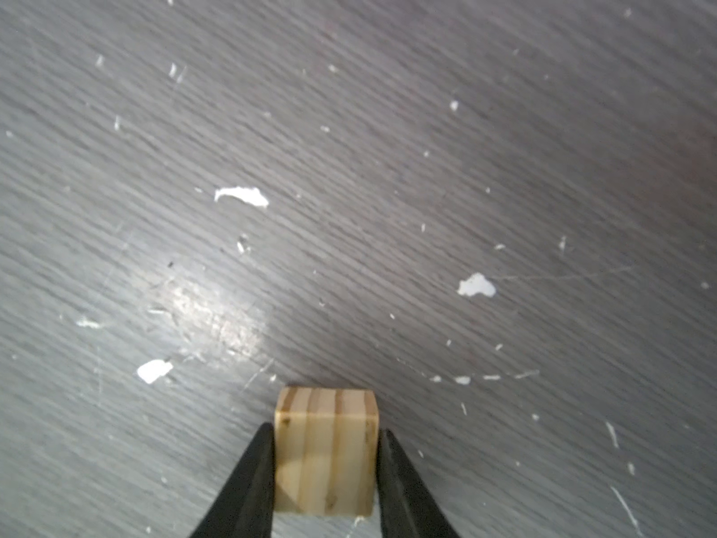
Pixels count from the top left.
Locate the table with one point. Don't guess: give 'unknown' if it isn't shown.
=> (382, 186)
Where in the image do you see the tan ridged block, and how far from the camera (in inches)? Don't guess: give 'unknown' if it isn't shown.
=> (326, 458), 3.2 inches
